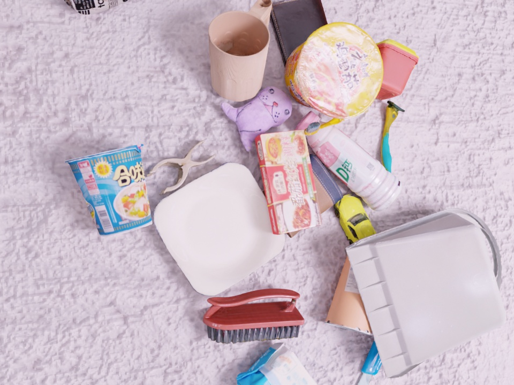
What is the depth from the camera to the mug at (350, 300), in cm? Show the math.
Edge pixels: (346, 257), (346, 328)
Physical span parallel to the image plane ≈ 11.5 cm
Apparent span = 328 − 257 = 71 px
Focal length ≈ 490 px
Depth = focal length × physical span / apparent span = 490 × 11.5 / 71 = 79.4 cm
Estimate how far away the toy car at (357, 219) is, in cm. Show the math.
Edge pixels: (343, 196), (362, 238)
Physical span parallel to the image plane ≈ 7.9 cm
Apparent span = √((362 − 343)² + (238 − 196)²) = 46 px
Depth = focal length × physical span / apparent span = 490 × 7.9 / 46 = 84.2 cm
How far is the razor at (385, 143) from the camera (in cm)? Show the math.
Edge pixels: (396, 104), (386, 169)
Physical span parallel to the image plane ≈ 11.4 cm
Apparent span = √((396 − 386)² + (169 − 104)²) = 66 px
Depth = focal length × physical span / apparent span = 490 × 11.4 / 66 = 84.6 cm
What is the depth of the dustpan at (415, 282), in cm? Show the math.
Edge pixels: (362, 303), (500, 257)
Physical span parallel to the image plane ≈ 24.0 cm
Apparent span = √((500 − 362)² + (303 − 257)²) = 145 px
Depth = focal length × physical span / apparent span = 490 × 24.0 / 145 = 81.1 cm
